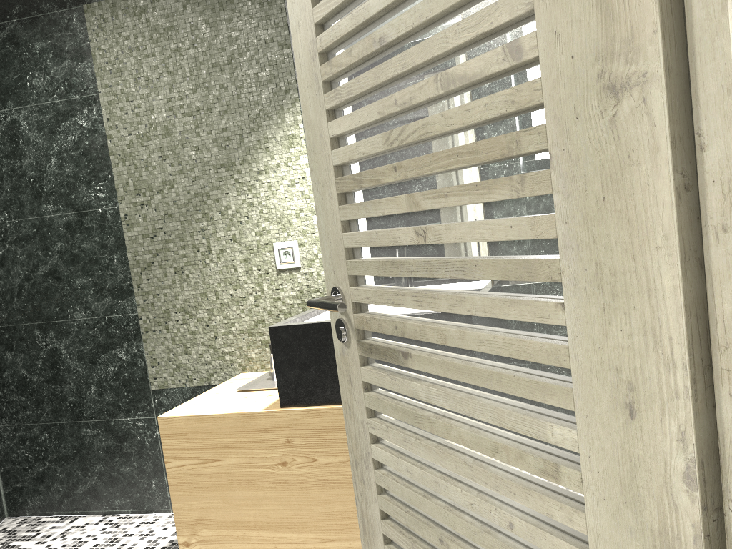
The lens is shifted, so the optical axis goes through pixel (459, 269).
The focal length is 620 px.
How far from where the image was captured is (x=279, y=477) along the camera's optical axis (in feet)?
7.98

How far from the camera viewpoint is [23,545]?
3.13 meters

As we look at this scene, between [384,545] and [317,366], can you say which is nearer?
[384,545]

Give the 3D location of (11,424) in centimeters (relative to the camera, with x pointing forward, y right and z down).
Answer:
(343, -246, 85)

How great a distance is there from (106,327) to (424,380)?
260 centimetres

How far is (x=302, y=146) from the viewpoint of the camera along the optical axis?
2933 mm

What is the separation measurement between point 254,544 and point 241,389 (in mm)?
635

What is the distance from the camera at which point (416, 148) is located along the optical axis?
4.01ft

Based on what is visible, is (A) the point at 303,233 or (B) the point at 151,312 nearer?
(A) the point at 303,233

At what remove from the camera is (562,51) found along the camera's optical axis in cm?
86

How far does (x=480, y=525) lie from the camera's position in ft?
4.00

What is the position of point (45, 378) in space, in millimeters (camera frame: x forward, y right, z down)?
(3350, -2223, 583)

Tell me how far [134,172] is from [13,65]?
33.3 inches

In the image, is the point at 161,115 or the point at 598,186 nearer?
the point at 598,186

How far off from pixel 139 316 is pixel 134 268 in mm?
247

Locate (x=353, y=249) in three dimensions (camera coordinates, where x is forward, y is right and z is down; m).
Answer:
(1.51, -0.26, -0.05)

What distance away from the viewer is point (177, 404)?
3219 millimetres

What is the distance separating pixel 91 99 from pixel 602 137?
313 cm

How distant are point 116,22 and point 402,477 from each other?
277 cm

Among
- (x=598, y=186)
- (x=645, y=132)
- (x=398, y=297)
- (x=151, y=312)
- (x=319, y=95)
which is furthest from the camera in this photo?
(x=151, y=312)

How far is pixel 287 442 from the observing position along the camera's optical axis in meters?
2.41

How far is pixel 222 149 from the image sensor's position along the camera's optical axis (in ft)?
9.87

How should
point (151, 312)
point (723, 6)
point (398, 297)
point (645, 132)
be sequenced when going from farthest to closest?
point (151, 312)
point (398, 297)
point (645, 132)
point (723, 6)
